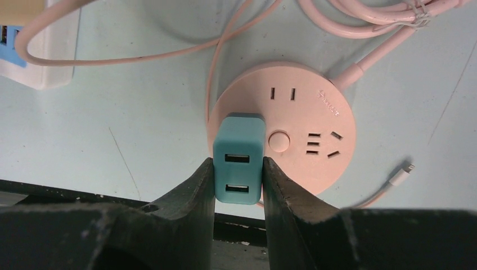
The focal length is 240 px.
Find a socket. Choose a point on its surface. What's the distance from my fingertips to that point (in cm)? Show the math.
Where the fingertips would meet: at (239, 163), depth: about 14.9 cm
Socket: at (280, 91), depth: about 15.2 cm
Forward = object depth - fingertip depth = 15.2 - 14.9 = 0.3 cm
Right of the fingertips: about 2.6 cm
Down from the fingertips: about -4.5 cm
Total distance = sqrt(forward^2 + right^2 + down^2) = sqrt(0.3^2 + 2.6^2 + (-4.5)^2) = 5.2 cm
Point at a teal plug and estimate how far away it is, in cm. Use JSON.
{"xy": [239, 143], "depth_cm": 12.5}
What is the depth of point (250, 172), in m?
0.128
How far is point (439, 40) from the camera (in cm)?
15.2
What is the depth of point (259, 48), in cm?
16.3
